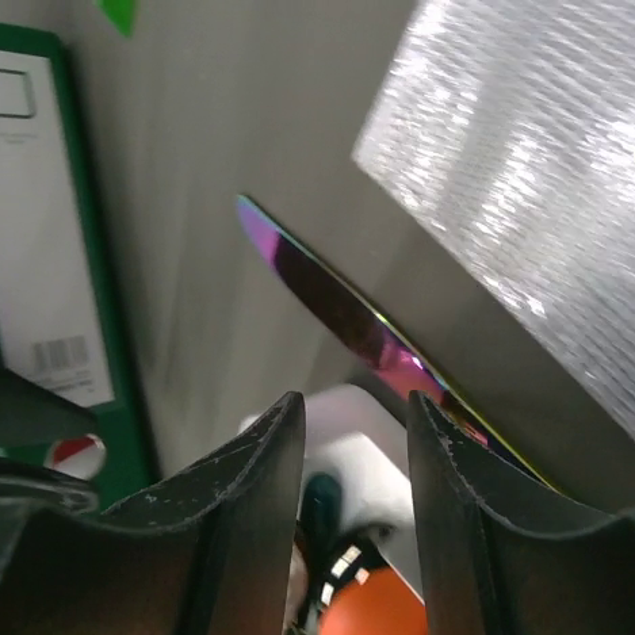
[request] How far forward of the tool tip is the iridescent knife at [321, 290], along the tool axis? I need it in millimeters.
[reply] 47 mm
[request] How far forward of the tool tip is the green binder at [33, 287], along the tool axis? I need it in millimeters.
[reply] 115 mm
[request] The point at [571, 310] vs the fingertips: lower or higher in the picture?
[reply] higher
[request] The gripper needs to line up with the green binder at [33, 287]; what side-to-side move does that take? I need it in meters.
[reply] left: 0.173 m
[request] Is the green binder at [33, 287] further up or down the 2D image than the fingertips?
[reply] up
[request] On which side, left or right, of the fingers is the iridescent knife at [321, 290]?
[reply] left
